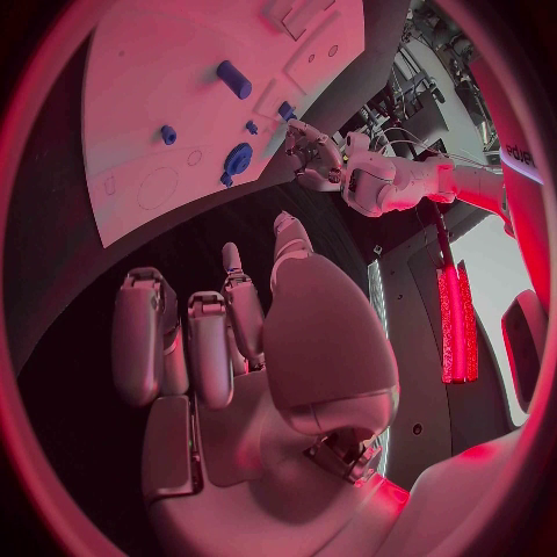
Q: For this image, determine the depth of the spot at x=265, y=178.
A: Depth: 0.470 m.
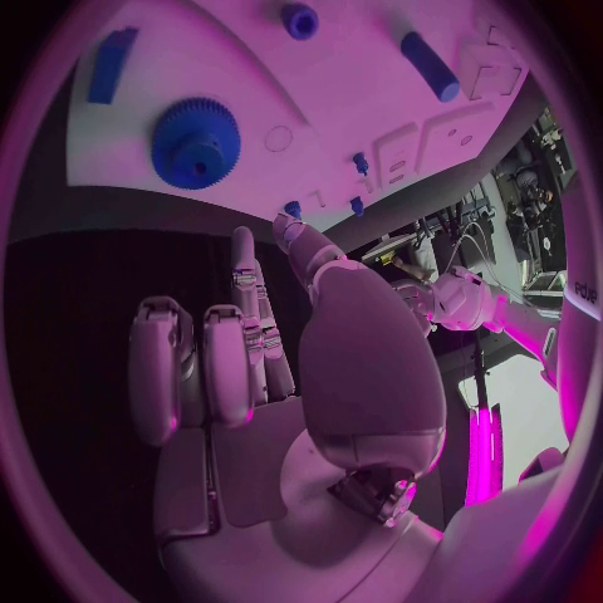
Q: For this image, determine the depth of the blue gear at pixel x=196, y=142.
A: Depth: 0.071 m.
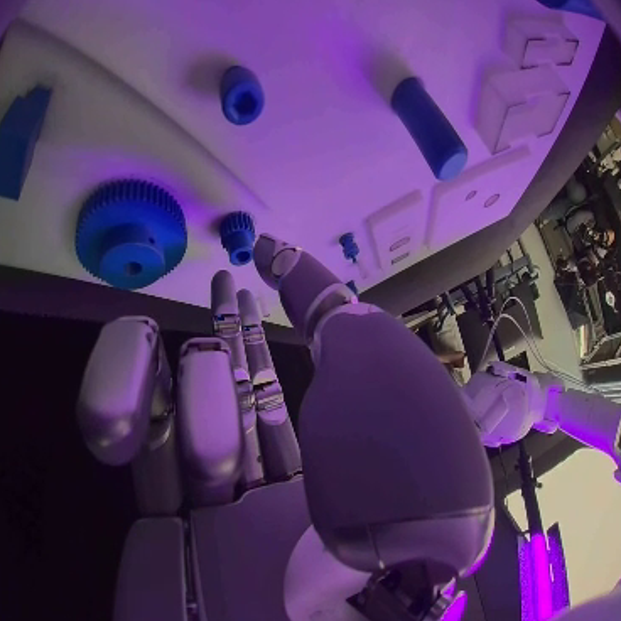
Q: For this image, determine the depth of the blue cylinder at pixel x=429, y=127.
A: Depth: 0.075 m.
